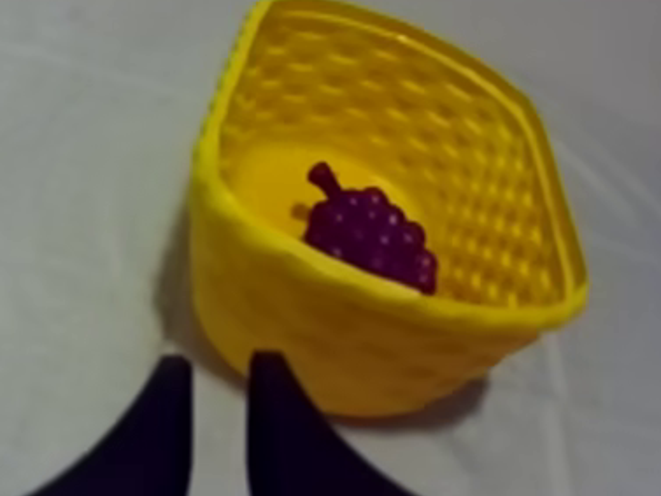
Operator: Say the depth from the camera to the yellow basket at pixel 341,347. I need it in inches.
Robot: 10.4
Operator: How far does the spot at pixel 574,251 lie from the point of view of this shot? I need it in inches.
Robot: 12.0
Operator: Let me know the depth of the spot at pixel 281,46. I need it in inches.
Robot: 14.5
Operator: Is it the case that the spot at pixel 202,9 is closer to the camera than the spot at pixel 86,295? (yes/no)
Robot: no
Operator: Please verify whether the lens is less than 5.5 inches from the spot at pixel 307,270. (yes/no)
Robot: no
